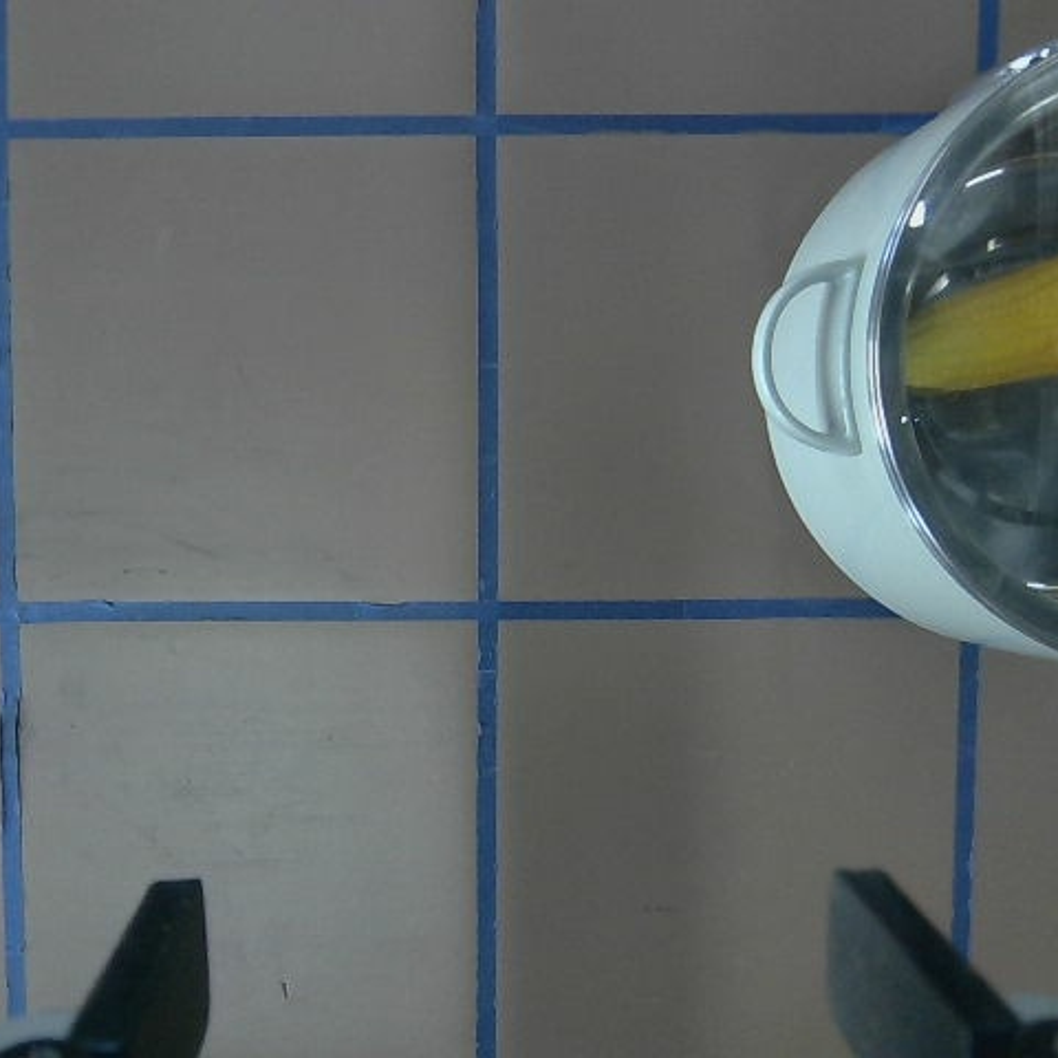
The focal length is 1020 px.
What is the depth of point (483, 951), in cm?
51.7
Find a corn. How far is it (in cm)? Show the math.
Pixel: (1043, 320)
Opposite edges: (1007, 274), (1036, 378)
Size in pixels = sqrt((1036 - 1007)**2 + (378 - 274)**2) = 108 px
True size ~ 4.5 cm
Depth = focal length * true size / size in pixels = 1020 * 4.5 / 108 = 42.5 cm
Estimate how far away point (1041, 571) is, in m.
0.45
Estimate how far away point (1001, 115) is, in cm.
37.1
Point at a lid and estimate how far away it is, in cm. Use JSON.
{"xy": [1003, 296], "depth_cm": 42.0}
